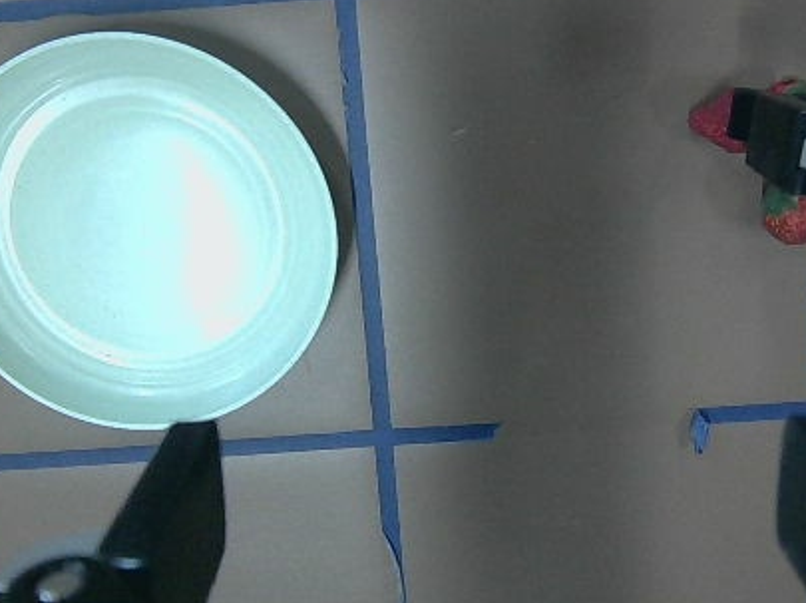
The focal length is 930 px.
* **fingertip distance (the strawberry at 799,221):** 32.6 cm.
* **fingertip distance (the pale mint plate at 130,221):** 34.5 cm.
